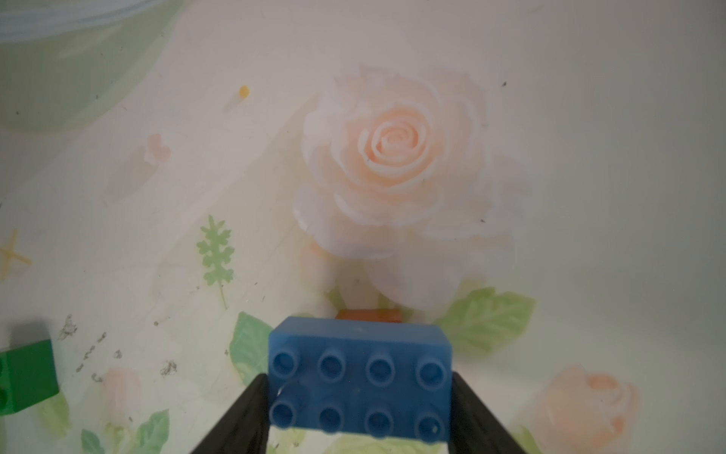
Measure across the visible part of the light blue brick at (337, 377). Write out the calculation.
True size ≈ 6.1 cm
Edge pixels: (268, 373), (451, 385)
Apparent size = √((451 − 268)² + (385 − 373)²) = 183 px
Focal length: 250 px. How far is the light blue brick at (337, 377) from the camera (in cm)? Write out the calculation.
Depth = focal length × true size / apparent size = 250 × 6.1 / 183 = 8.3 cm
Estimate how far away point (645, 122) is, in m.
0.117
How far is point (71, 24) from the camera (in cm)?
15.5
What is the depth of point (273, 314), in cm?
13.9
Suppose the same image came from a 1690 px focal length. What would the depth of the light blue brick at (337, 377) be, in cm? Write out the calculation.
Depth = focal length × true size / apparent size = 1690 × 6.1 / 183 = 56.3 cm
